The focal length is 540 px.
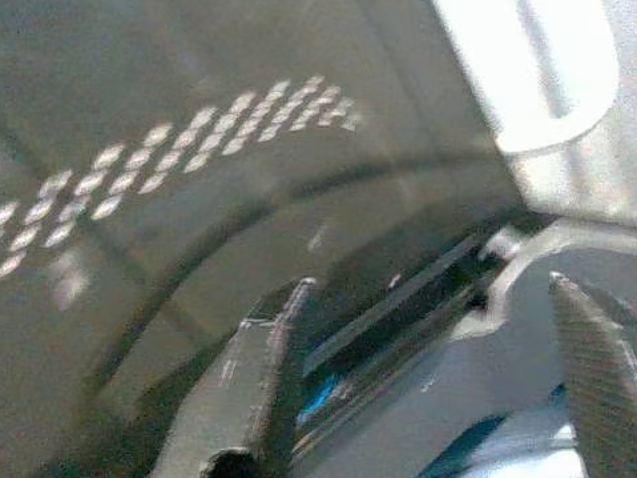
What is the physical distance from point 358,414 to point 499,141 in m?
0.217

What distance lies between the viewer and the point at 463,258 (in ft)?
1.147

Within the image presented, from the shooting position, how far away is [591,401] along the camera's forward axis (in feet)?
0.280

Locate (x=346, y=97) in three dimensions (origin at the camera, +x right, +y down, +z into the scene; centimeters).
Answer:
(1.7, -8.4, 32.0)

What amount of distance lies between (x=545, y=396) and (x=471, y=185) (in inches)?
6.03

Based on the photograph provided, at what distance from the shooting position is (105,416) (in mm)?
302

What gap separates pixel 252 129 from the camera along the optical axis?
30.5 centimetres

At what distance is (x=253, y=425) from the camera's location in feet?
0.234

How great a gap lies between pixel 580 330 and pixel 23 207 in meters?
0.261

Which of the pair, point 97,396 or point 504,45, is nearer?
point 97,396

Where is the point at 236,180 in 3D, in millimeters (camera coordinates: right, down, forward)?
(-46, -33, 307)

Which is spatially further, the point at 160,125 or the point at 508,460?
the point at 508,460

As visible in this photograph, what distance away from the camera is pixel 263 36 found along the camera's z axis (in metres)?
0.299

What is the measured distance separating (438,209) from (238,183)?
13.3 cm

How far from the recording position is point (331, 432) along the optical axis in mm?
325

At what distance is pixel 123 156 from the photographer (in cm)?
28.3

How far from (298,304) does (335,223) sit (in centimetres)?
23.9

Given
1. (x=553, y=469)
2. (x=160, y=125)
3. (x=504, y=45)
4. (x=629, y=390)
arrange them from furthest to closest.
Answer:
(x=504, y=45) > (x=553, y=469) > (x=160, y=125) > (x=629, y=390)

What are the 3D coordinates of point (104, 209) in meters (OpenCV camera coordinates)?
(-0.109, -0.015, 0.284)

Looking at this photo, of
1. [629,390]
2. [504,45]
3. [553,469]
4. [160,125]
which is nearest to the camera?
[629,390]

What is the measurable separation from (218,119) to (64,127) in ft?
0.246

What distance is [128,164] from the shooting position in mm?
284

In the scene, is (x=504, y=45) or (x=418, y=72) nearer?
(x=418, y=72)
